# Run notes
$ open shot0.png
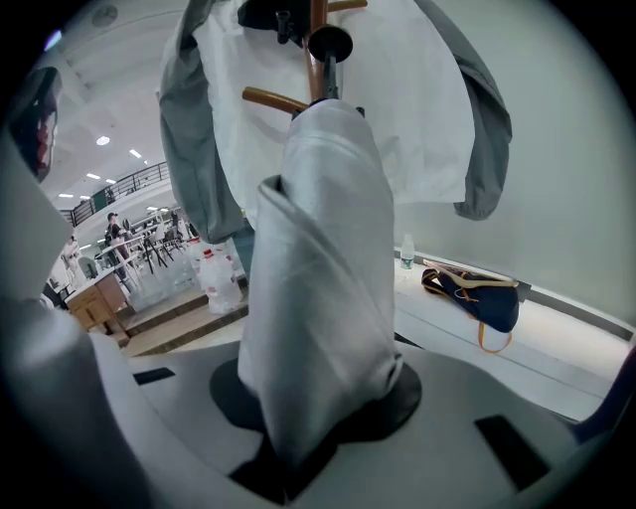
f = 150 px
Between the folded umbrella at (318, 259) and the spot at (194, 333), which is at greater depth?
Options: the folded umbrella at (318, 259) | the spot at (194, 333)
the spot at (194, 333)
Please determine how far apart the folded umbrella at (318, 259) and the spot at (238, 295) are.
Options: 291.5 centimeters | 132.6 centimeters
132.6 centimeters
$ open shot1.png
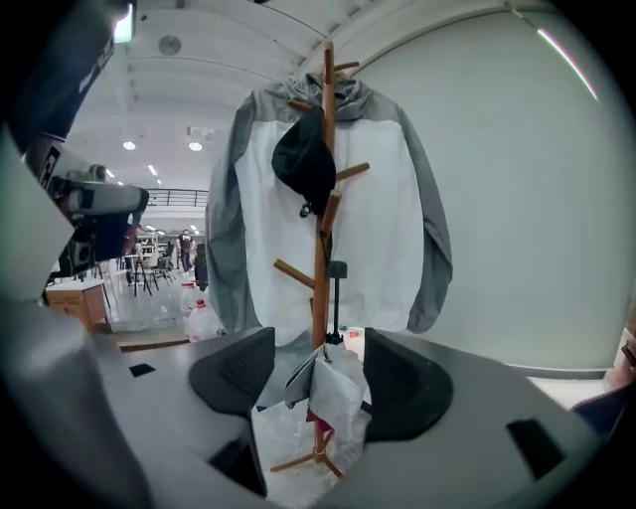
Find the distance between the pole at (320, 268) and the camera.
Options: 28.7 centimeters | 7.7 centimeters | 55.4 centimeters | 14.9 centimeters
28.7 centimeters
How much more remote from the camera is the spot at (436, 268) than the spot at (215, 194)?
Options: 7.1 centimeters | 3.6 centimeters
7.1 centimeters
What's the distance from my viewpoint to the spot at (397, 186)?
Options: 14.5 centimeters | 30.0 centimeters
30.0 centimeters
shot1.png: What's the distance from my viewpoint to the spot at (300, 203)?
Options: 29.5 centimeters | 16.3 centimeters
29.5 centimeters
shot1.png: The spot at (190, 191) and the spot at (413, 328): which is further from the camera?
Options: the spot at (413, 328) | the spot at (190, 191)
the spot at (190, 191)
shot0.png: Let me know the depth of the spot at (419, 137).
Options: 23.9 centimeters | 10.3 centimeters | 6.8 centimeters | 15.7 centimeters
15.7 centimeters
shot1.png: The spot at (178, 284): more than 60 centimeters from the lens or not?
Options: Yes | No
Yes
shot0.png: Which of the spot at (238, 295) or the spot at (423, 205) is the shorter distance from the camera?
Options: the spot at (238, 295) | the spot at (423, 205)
the spot at (423, 205)
